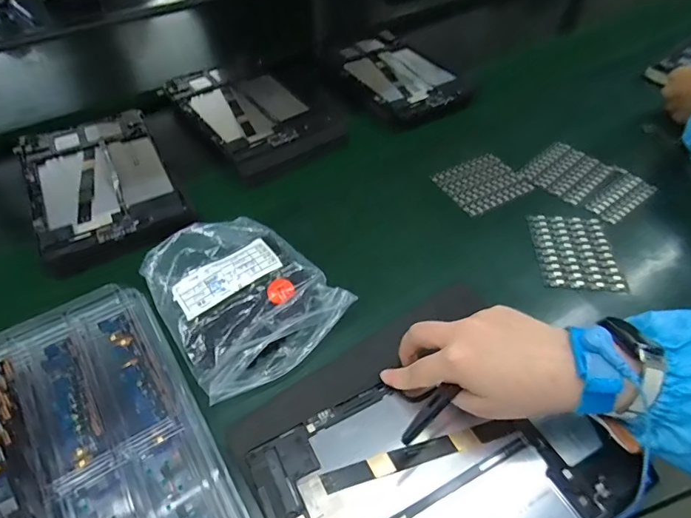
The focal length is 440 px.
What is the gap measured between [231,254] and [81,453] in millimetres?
198

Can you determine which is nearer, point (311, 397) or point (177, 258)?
point (311, 397)

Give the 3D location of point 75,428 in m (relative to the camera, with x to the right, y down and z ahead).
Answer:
(-0.194, 0.122, 0.317)

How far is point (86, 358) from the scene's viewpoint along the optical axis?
33.9 cm

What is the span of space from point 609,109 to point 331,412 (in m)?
0.680

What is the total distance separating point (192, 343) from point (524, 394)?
0.268 m

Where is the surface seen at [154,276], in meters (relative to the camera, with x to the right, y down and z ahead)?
(-0.176, 0.016, 0.406)

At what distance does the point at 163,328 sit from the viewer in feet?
1.296

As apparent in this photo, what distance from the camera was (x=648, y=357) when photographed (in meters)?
0.255

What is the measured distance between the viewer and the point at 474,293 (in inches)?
17.21

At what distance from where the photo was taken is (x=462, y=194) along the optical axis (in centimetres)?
52.3

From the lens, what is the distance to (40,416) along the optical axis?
1.032 ft

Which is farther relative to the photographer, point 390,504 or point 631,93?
point 631,93

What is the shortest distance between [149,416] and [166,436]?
21 millimetres

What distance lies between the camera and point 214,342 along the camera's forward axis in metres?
0.383

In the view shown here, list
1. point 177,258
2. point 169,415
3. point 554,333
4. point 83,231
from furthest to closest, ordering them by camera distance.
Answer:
point 83,231 > point 177,258 > point 169,415 > point 554,333

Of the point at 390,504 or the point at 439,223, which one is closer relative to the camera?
the point at 390,504

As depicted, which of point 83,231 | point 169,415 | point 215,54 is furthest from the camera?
point 215,54

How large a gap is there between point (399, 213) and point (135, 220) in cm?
28.6

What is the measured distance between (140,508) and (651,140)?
737 millimetres

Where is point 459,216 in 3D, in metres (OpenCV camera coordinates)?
(0.130, -0.049, 0.504)

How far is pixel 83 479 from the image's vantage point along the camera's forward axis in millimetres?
296

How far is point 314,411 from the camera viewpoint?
33.4cm
